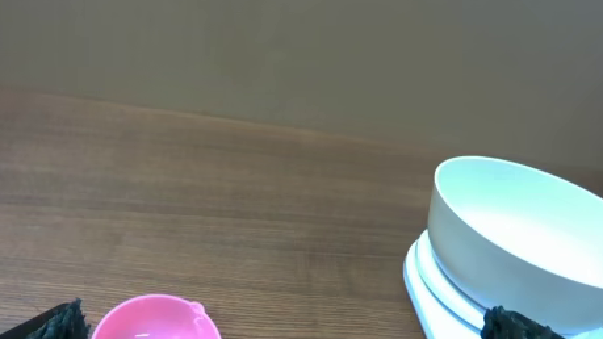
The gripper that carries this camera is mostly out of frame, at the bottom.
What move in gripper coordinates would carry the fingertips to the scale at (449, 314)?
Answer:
Right by 11.6 cm, then down by 15.9 cm, then forward by 17.0 cm.
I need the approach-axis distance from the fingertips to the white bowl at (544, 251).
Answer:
Approximately 23.7 cm.
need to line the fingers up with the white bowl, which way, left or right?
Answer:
Right.
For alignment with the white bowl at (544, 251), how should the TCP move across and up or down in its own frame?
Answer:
Right by 22.0 cm, then down by 15.0 cm.
